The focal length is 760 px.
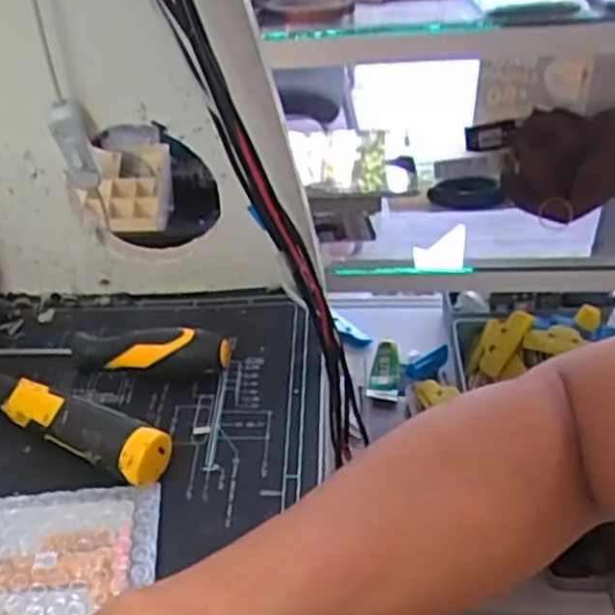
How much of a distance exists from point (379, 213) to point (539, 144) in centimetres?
20.5

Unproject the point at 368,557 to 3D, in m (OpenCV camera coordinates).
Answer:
(0.024, 0.101, 0.305)

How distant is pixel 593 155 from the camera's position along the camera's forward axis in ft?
3.010

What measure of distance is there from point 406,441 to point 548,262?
53.8 centimetres

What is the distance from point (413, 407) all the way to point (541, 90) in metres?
0.469

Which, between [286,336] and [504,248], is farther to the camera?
[504,248]

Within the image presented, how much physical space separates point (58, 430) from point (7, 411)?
0.044 meters

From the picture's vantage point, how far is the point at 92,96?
0.440 m

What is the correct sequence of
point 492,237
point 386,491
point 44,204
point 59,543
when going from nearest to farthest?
point 386,491
point 59,543
point 44,204
point 492,237

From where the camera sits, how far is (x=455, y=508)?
326mm

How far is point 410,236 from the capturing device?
0.983 meters

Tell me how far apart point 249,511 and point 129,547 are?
6.5 cm

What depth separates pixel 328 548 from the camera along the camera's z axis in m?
0.304

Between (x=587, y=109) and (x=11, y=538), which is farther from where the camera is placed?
(x=587, y=109)

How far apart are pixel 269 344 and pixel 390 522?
19.6cm

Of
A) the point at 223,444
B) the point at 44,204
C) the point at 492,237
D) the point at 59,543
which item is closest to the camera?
the point at 59,543

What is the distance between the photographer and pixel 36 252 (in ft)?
1.684

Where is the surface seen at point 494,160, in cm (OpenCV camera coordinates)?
(24.2, -19.1, 102.3)

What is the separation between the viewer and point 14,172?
474mm

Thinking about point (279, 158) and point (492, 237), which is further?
point (492, 237)

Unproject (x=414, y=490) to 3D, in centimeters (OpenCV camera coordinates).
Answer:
(4.5, 7.8, 32.7)

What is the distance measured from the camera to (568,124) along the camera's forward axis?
978 mm

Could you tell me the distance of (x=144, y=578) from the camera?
0.353 metres
